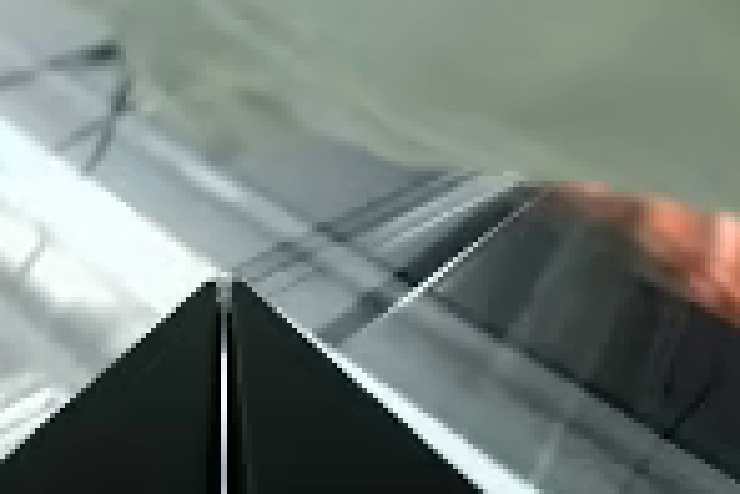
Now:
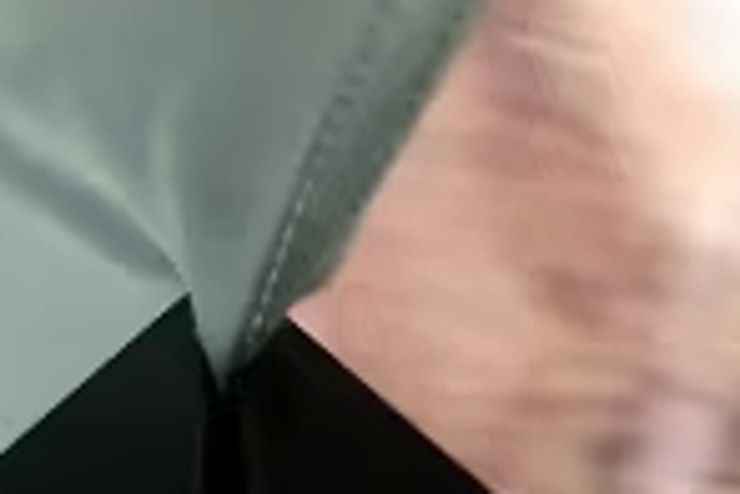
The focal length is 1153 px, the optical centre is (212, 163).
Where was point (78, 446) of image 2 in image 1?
on the gripper
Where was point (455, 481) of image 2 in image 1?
on the gripper
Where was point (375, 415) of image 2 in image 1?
on the gripper
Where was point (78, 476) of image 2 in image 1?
on the gripper
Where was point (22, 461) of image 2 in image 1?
on the gripper
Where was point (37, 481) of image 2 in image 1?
on the gripper
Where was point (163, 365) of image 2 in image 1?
on the gripper
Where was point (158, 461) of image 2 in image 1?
on the gripper
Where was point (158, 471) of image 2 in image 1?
on the gripper
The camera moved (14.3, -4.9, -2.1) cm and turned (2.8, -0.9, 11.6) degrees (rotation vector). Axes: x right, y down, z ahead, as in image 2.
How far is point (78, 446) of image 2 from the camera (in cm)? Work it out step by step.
Match in image 1: it moves with the camera, so can't triangulate
Estimated depth ~ 13.5 cm
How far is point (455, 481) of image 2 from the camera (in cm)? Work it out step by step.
Match in image 1: it moves with the camera, so can't triangulate
Estimated depth ~ 12.9 cm
